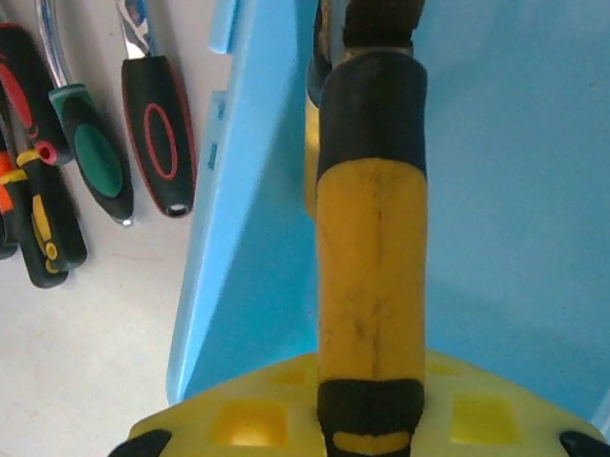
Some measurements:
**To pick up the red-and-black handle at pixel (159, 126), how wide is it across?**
It's about 2.3 cm across.

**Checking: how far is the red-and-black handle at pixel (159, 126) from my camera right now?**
It's 19.6 cm away.

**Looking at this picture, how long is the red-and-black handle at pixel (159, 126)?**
Looks like 6.6 cm.

